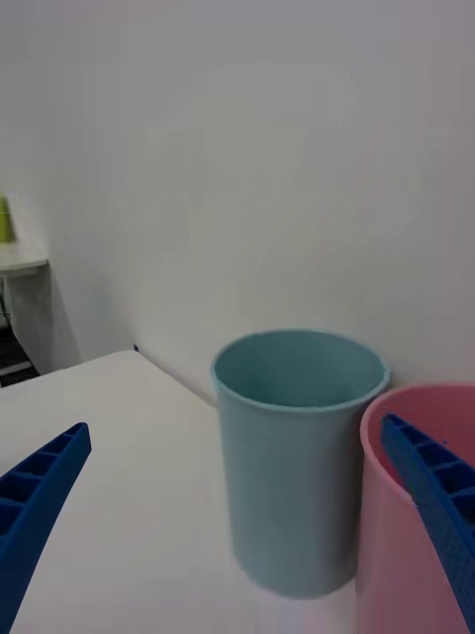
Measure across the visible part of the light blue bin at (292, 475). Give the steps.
True span ≈ 26.6 cm
Opposite edges: (262, 586), (308, 330)
Apparent span = √((308 - 262)² + (586 - 330)²) = 260 px
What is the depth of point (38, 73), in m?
1.011
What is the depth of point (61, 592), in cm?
39.2
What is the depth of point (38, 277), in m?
1.660
